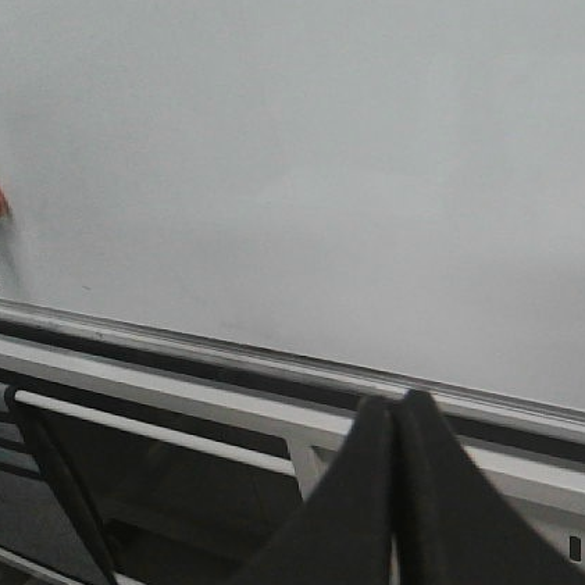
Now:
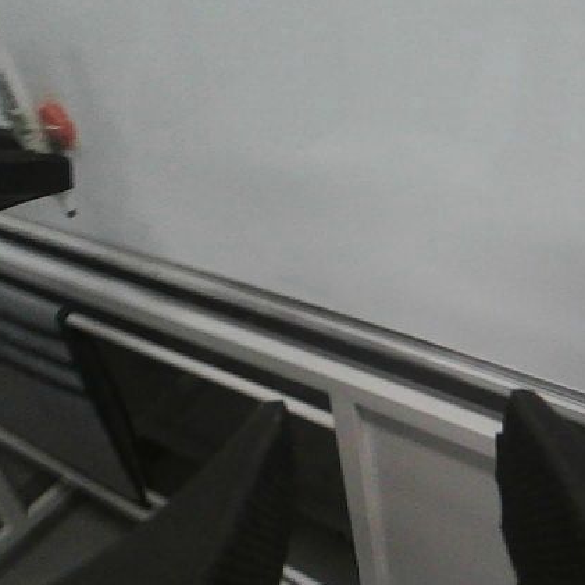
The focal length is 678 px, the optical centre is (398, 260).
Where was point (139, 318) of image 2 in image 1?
[86, 386]
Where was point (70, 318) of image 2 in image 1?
[18, 396]
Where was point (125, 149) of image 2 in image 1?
[54, 209]
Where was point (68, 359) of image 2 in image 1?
[20, 439]
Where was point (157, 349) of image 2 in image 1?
[109, 417]
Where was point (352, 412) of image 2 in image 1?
[310, 454]
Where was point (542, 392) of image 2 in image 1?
[501, 408]
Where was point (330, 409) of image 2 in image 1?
[288, 455]
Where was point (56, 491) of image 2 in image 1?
out of view
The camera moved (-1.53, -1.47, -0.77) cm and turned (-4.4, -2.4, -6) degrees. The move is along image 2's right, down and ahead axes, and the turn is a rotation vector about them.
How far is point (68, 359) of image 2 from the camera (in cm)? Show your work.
In image 1: (20, 439)
Lens distortion: small
Corrected for the turn = (20, 439) rotated by (4.4, 2.4, 6) degrees = (48, 344)
Disparity in x = 48 - 68 = -20 px
Pixels from centre = 48 - 398 = -350 px
Depth = (focal length * move right - pixels from centre * move ahead) / disparity = (678 * (-1.53) - (-350) * (-0.77)) / (-20) = (-1037.34 - 269.5) / (-20) = -1306.84 / (-20) = 65.3 cm
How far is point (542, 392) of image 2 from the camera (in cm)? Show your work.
In image 1: (501, 408)
Lens distortion: small
Corrected for the turn = (501, 408) rotated by (4.4, 2.4, 6) degrees = (515, 366)
Disparity in x = 515 - 542 = -27 px
Pixels from centre = 515 - 398 = 117 px
Depth = (focal length * move right - pixels from centre * move ahead) / disparity = (678 * (-1.53) - 117 * (-0.77)) / (-27) = (-1037.34 - (-90.09)) / (-27) = -947.25 / (-27) = 35.1 cm
